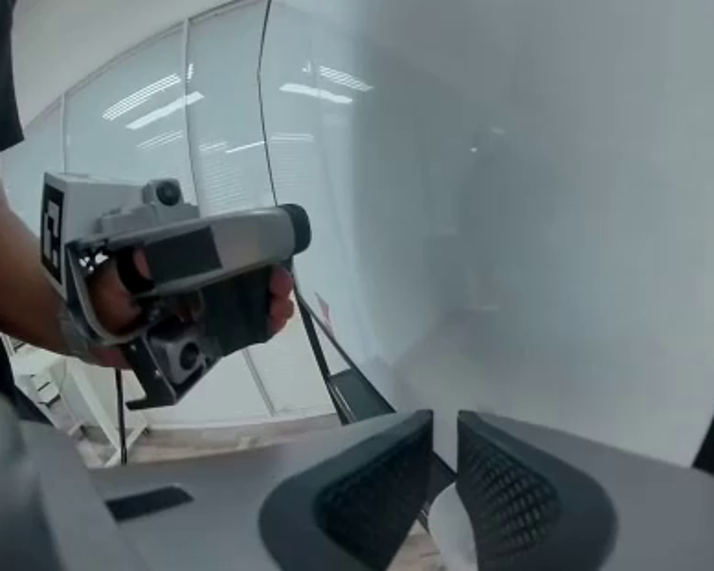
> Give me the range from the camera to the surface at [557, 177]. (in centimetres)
around 8.2 cm
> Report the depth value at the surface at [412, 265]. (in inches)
around 8.5 in
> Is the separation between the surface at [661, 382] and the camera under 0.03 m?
no
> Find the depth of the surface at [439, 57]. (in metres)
around 0.119 m
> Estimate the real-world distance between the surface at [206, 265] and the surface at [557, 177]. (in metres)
around 0.151 m
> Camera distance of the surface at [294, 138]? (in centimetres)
around 50.6 cm
